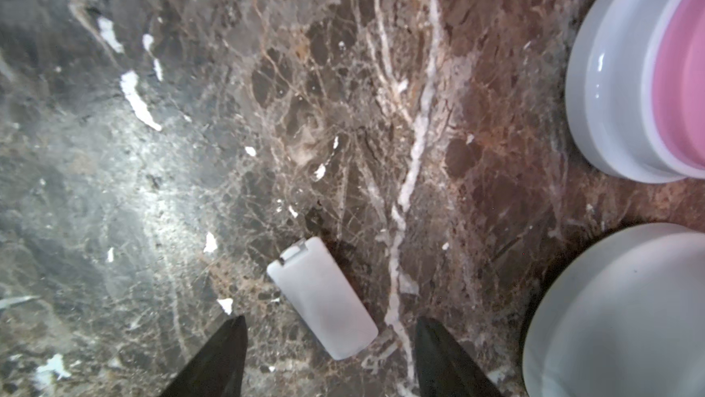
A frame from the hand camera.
For the fingertips to be even with the small white battery cover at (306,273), the arm must advance 2 cm.
